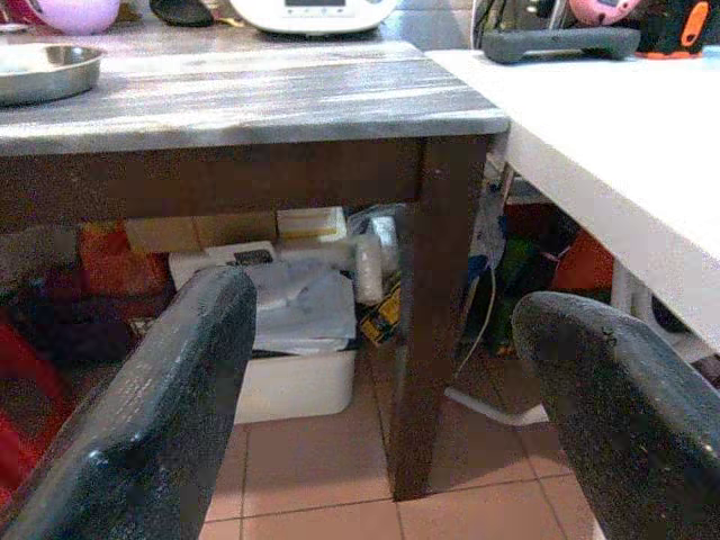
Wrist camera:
> Judge whether the surface at <452, 510> lies more than 1200 mm away from the camera.
[A] Yes
[B] No
B
> How far does the surface at <648, 414> lie from the point of view of this shot?
[A] 135 mm
[B] 15 mm
[C] 31 mm
[D] 65 mm
D
> Roughly how far is the surface at <59, 410> from the surface at <452, 510> in the actual scene?
[A] 410 mm
[B] 1487 mm
[C] 781 mm
[D] 2831 mm
C
> Find the real distance, not the image one, between the surface at <520, 284> and the surface at <648, 414>.
[A] 968 mm
[B] 1886 mm
A
> Which object, the surface at <595, 32> or the surface at <352, 352>, has more distance to the camera?
[A] the surface at <352, 352>
[B] the surface at <595, 32>
A
> How big is the depth gap between the surface at <520, 284> and the surface at <595, 147>?
[A] 323 mm
[B] 1341 mm
[C] 658 mm
C
> Distance from camera to the surface at <59, 410>: does it exceed 500 mm?
[A] Yes
[B] No
A
> Not the pixel distance, the real one: how far is the surface at <595, 147> from the surface at <595, 32>?
[A] 218 mm
[B] 131 mm
[C] 363 mm
[D] 606 mm
C
